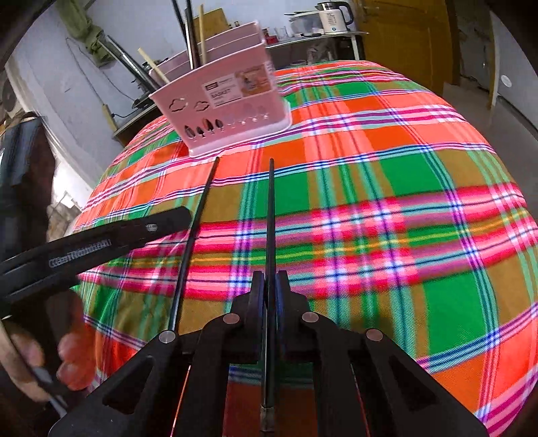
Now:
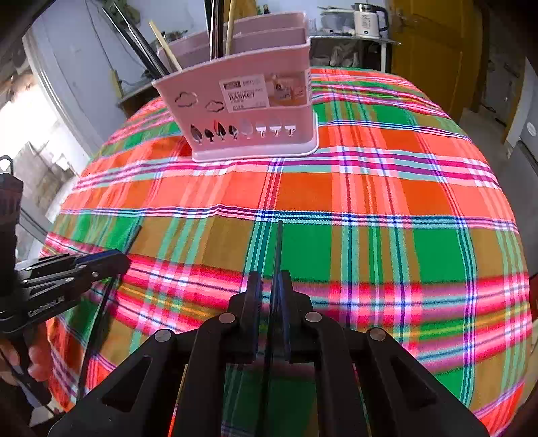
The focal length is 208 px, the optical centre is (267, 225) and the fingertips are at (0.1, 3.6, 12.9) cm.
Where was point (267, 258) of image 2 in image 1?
[257, 205]
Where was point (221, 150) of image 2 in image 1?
[212, 143]
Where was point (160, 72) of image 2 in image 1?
[154, 87]
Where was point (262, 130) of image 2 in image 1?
[242, 118]
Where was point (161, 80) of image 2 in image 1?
[155, 92]
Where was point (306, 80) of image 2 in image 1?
[267, 70]
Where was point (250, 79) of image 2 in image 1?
[225, 79]
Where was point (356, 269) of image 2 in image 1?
[333, 196]
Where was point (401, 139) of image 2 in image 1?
[363, 103]
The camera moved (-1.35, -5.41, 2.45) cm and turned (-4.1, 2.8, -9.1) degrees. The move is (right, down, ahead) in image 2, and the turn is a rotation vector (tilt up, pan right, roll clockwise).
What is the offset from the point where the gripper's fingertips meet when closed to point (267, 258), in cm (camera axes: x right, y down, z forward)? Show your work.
Match in image 1: (257, 205)
Lens distortion: small
Corrected for the turn = (257, 205) rotated by (4.1, -2.8, 9.1) degrees = (251, 188)
Disparity in y = 188 - 258 = -70 px
Pixels from centre = 188 - 225 = -37 px
Depth = (focal length * move down - pixels from centre * move ahead) / disparity = (208 * (-5.41) - (-37) * 2.45) / (-70) = (-1125.28 - (-90.65)) / (-70) = -1034.63 / (-70) = 14.8 cm
Right of the camera = (x - centre x) * depth / focal length = (267 - 267) * 14.8 / 208 = 0.0 cm
Down from the camera = (y - centre y) * depth / focal length = (258 - 225) * 14.8 / 208 = 2.3 cm
From the fingertips = (right, down, depth) - fingertips = (0.0, 2.3, 14.8) - (0.1, 3.6, 12.9) = (-0.1, -1.3, 1.9) cm
Would closing now pinch that exact spot? no
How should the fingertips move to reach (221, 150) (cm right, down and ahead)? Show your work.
Match in image 1: (212, 143)
Lens distortion: too large to triangulate
Depth ~ 21.2 cm
Right of the camera ~ -5.1 cm
Down from the camera ~ -8.2 cm
From the fingertips = (right, down, depth) - fingertips = (-5.1, -8.2, 21.2) - (0.1, 3.6, 12.9) = (-5.2, -11.8, 8.3) cm
Would closing now pinch that exact spot? no
